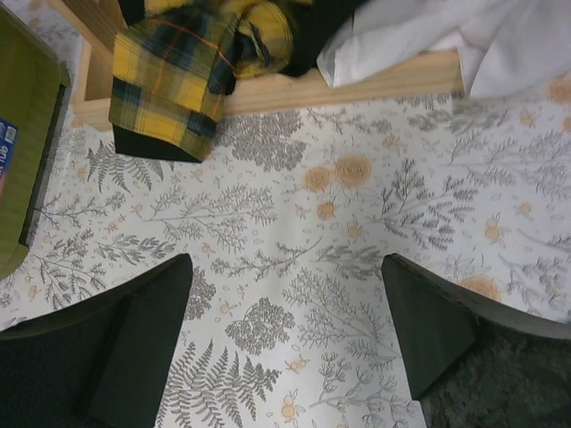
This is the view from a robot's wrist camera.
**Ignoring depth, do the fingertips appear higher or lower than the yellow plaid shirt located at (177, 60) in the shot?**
In the shot, the fingertips appear lower than the yellow plaid shirt located at (177, 60).

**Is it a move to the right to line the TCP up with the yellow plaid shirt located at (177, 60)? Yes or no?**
No

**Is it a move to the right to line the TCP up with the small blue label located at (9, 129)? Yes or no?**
No

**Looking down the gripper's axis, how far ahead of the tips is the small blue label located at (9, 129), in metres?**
For the fingertips to be even with the small blue label located at (9, 129), the arm must advance 0.258 m.

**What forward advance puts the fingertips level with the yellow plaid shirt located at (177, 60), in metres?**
Moving straight along its axis, the tool tip reaches the level of the yellow plaid shirt located at (177, 60) after 0.267 m.

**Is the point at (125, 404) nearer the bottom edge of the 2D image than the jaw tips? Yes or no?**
Yes.

